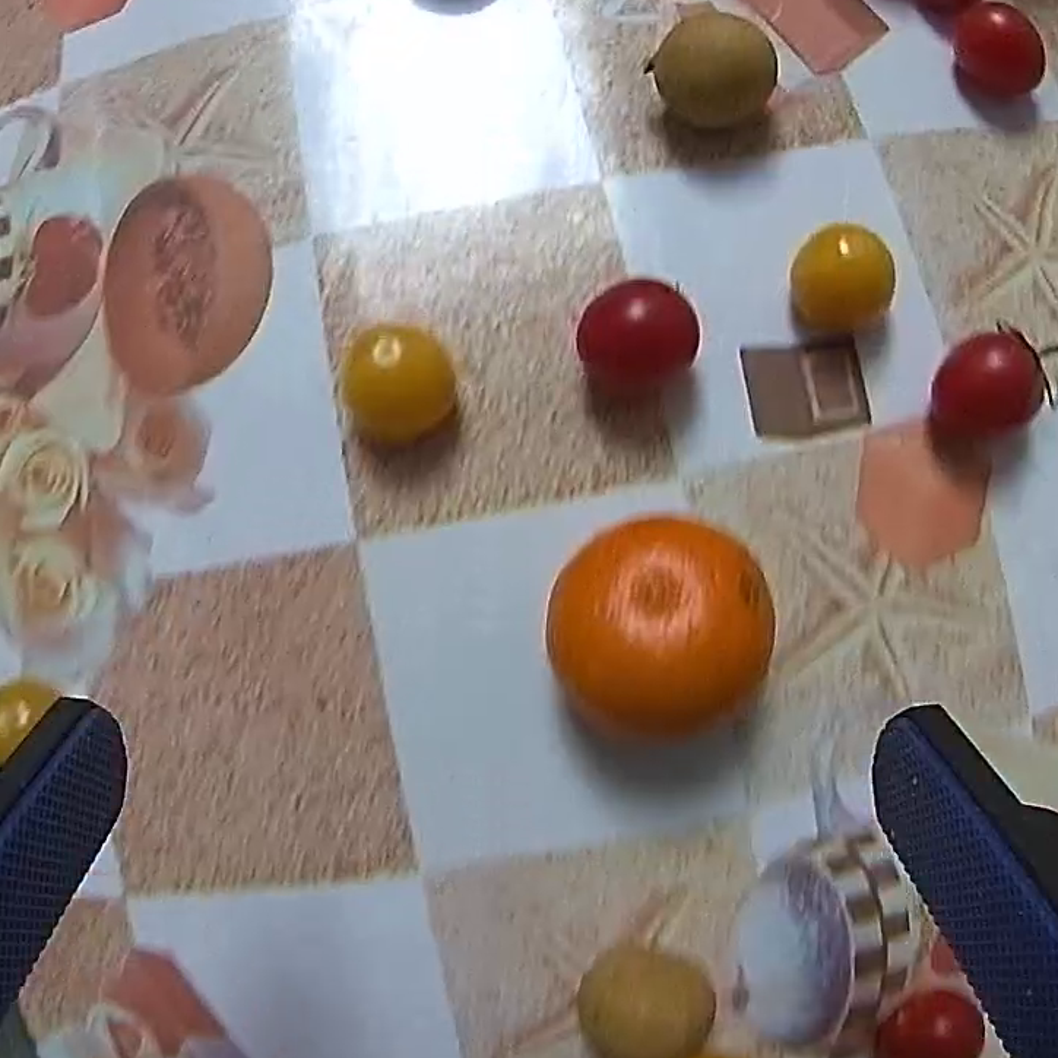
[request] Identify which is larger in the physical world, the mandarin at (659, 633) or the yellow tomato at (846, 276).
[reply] The mandarin
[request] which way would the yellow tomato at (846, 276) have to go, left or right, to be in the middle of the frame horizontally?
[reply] Left
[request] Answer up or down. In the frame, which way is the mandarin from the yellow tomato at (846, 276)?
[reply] Down
